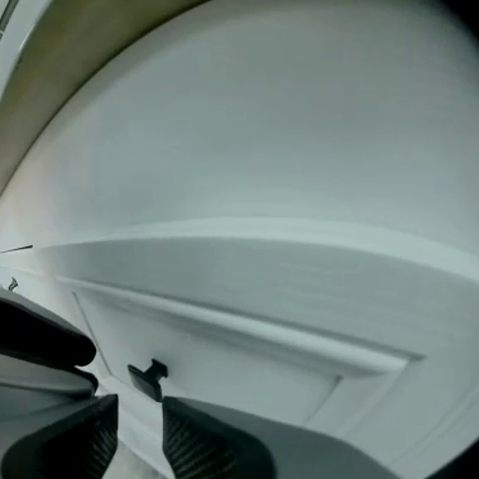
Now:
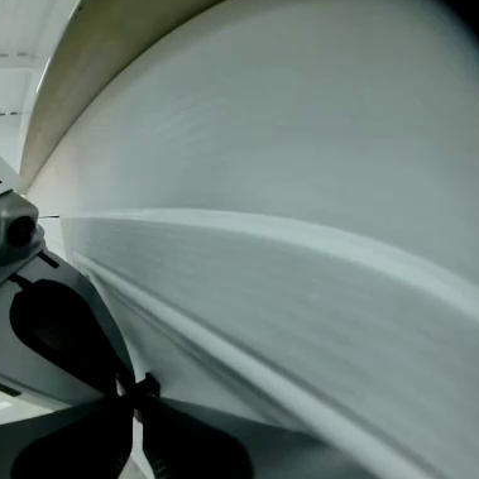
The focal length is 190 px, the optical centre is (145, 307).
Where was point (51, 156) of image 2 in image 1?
[3, 191]
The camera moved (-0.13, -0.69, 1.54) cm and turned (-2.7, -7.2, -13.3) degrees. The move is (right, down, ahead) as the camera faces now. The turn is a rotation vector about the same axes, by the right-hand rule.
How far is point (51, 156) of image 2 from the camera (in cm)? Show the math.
Match in image 1: (3, 191)
Lens distortion: too large to triangulate
Estimated depth ≈ 19.7 cm
